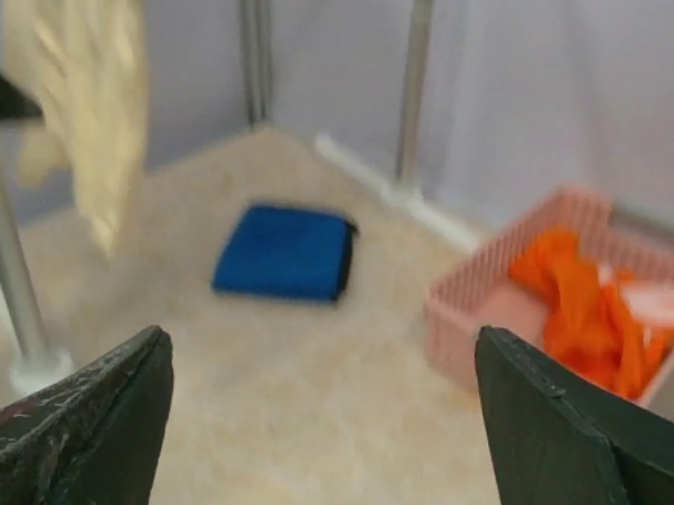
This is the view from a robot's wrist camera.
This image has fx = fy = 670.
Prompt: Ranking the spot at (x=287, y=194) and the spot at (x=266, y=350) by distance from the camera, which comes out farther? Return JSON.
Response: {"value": "spot at (x=287, y=194)"}

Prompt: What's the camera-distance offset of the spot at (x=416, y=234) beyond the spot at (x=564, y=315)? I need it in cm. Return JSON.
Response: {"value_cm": 19.2}

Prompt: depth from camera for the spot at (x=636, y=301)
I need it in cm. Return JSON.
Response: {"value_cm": 69.2}

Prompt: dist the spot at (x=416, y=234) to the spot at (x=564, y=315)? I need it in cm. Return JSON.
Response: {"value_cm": 24.2}

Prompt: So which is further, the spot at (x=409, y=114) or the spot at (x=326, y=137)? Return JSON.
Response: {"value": "spot at (x=326, y=137)"}

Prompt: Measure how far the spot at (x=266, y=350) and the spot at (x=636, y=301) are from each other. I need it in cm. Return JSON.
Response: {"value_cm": 39.0}

